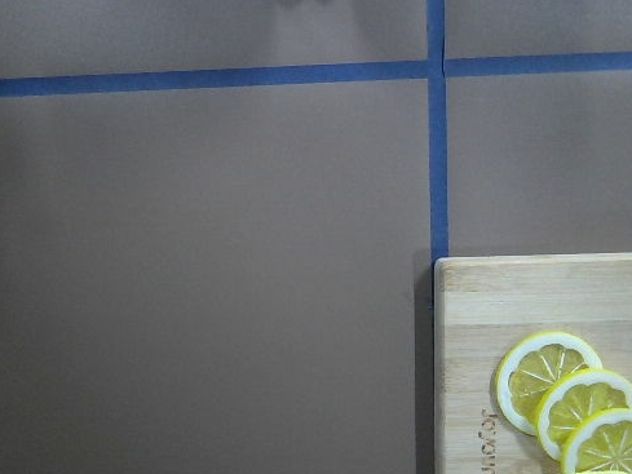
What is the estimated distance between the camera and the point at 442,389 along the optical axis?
33.3 centimetres

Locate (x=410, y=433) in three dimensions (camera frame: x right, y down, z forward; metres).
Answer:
(0.054, 0.113, 0.346)

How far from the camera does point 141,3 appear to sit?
0.33m

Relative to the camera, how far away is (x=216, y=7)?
331mm

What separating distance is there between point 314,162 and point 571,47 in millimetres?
154

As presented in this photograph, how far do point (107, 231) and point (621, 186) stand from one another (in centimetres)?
28.8

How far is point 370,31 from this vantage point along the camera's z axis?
0.33m

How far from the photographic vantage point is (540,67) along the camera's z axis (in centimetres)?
33.7

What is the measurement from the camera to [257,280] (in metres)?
0.34

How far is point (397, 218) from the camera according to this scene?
0.34 meters

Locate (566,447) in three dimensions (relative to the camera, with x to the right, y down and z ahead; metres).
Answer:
(0.135, 0.113, 0.325)

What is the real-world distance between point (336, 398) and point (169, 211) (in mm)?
143

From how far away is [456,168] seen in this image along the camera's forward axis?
0.34 m

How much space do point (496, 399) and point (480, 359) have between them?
0.02 m

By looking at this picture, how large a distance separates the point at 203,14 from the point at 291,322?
17.7 centimetres

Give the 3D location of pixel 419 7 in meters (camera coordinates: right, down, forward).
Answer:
(0.056, -0.125, 0.334)

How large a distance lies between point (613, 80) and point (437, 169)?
107 mm

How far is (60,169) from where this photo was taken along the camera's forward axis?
1.094 feet
